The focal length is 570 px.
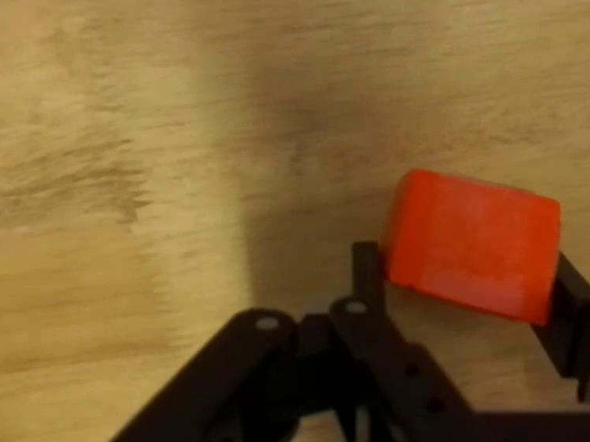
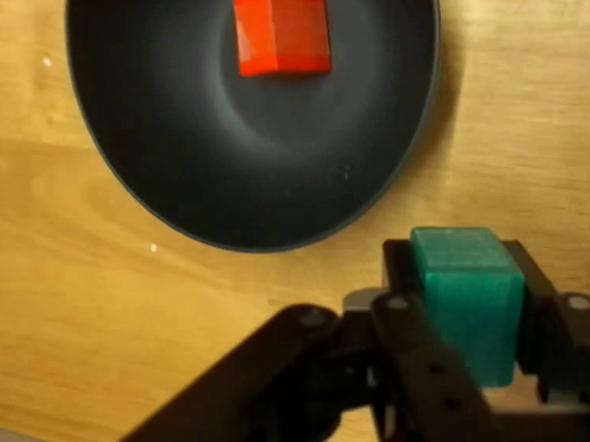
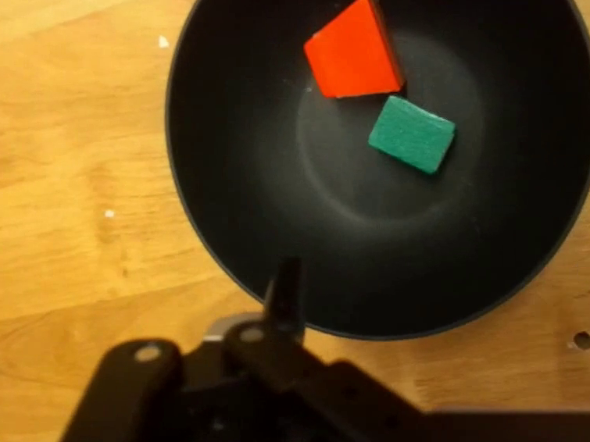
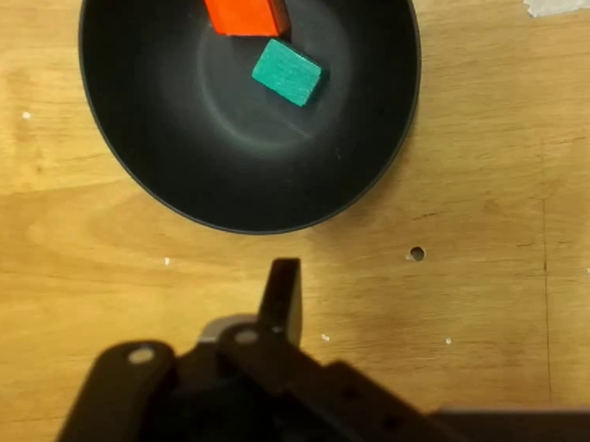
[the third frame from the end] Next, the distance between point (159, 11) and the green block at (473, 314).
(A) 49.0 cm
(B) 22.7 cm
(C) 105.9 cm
B
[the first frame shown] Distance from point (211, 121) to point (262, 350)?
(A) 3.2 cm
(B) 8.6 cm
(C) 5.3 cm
B
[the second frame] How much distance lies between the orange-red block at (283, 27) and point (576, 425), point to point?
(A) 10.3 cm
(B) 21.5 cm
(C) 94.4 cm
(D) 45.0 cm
B
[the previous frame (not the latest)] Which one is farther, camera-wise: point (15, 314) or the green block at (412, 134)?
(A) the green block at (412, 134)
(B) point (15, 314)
B
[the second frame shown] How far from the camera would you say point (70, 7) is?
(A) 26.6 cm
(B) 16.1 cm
A
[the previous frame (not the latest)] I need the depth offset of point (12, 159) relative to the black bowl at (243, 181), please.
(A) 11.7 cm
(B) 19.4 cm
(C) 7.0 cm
C
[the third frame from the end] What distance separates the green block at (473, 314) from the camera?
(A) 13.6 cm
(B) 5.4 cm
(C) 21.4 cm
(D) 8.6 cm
A
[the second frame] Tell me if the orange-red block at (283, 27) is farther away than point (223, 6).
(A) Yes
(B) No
B
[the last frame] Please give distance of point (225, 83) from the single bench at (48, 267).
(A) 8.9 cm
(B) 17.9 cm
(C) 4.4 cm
B
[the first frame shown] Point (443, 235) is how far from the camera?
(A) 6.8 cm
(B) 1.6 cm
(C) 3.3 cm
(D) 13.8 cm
D
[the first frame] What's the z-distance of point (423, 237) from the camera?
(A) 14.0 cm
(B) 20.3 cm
A
